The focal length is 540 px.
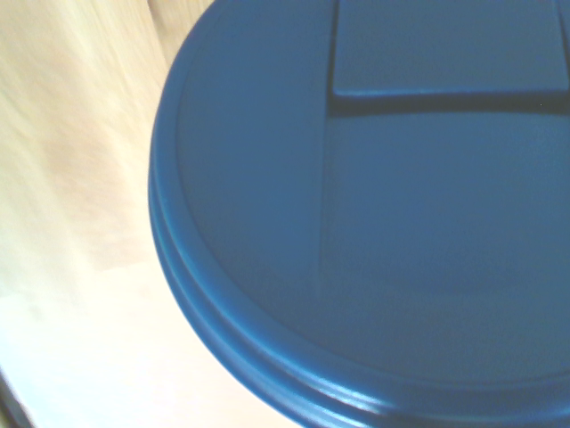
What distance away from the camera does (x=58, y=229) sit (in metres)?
0.432

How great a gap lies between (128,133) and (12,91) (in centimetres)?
8.5

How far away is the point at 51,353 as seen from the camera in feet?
1.553

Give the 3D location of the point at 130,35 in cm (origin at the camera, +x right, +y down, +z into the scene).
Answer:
(-10.6, -12.4, 37.6)

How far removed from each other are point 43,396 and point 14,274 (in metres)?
0.123

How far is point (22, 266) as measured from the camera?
442 mm

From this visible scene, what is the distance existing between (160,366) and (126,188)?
16.8cm

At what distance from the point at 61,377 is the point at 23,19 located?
0.300 m

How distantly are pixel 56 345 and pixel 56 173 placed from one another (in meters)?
0.156

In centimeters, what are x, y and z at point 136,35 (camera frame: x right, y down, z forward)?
(-10.2, -12.4, 37.6)

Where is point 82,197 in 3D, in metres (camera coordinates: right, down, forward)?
(-0.157, -0.014, 0.423)

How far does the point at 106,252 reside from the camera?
0.441 meters

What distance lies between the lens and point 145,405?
1.633 feet

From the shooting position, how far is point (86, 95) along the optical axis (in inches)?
15.46

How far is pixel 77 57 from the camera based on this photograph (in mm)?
382

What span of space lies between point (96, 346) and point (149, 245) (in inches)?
4.32

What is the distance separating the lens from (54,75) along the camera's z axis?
0.387 meters

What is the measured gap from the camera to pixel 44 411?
49.5 centimetres
